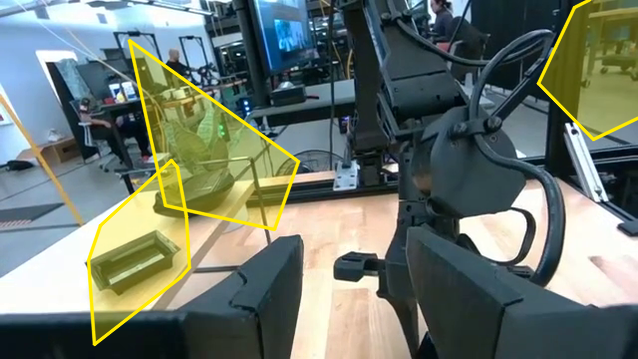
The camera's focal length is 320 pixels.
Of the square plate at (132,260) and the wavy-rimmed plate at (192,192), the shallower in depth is the square plate.
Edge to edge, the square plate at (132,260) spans three centimetres.
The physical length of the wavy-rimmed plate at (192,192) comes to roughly nine centimetres.
